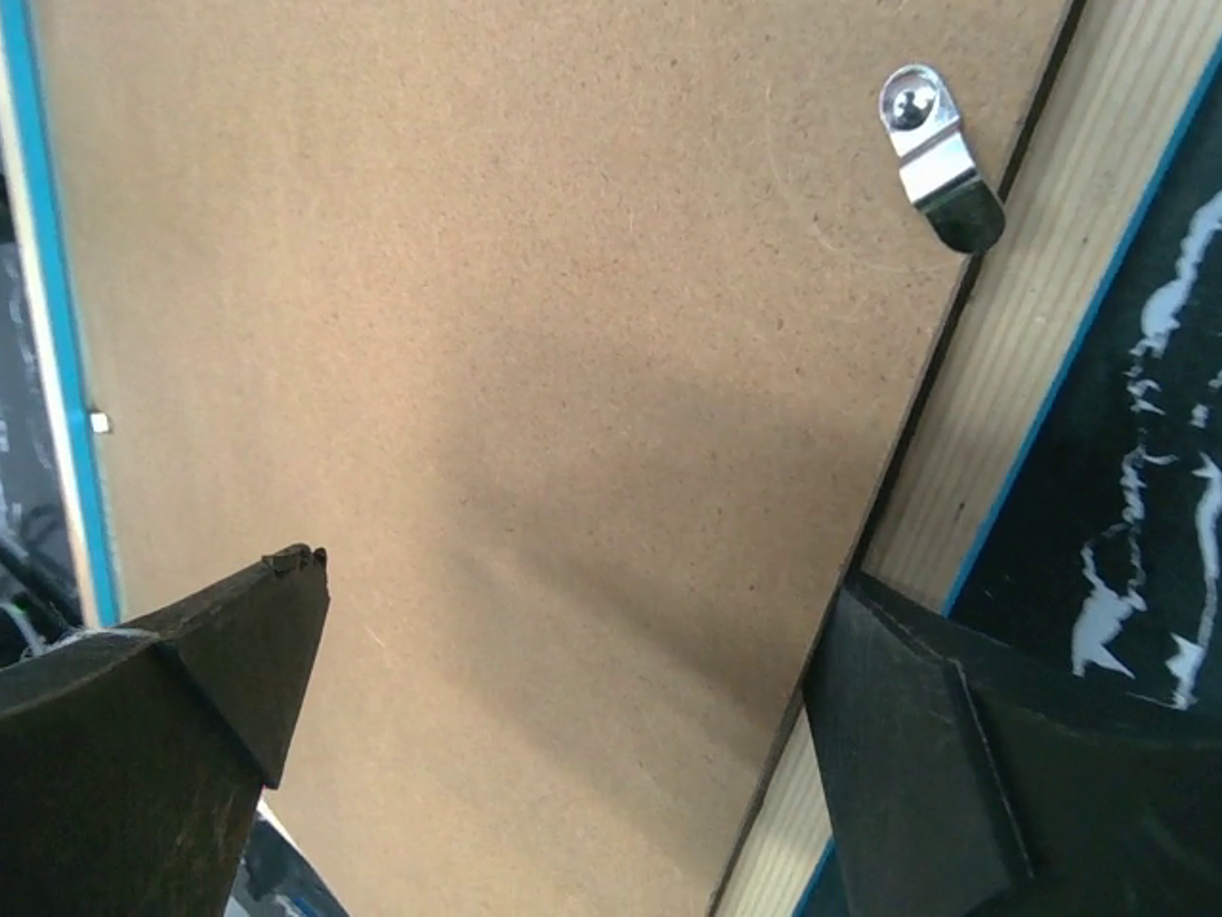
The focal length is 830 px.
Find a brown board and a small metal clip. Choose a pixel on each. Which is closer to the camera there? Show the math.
Brown board: at (512, 268), depth ~ 16.3 cm
Small metal clip: at (949, 195), depth ~ 10.5 cm
Compare the depths: 10.5 < 16.3
Answer: small metal clip
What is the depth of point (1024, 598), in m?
0.145
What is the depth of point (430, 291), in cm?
18.0
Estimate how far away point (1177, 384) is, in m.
0.121
